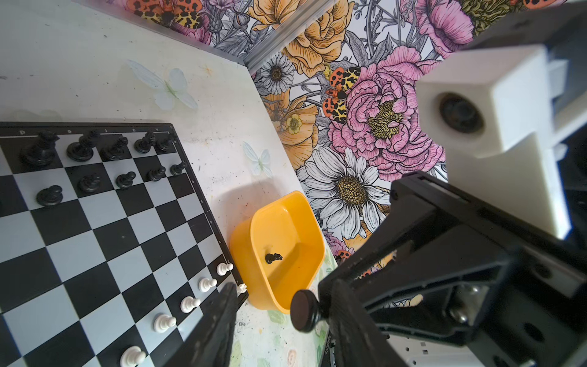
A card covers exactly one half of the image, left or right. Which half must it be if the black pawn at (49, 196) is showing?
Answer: Right
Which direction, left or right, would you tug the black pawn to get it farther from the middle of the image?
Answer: Left
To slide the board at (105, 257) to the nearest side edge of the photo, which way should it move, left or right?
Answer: Left
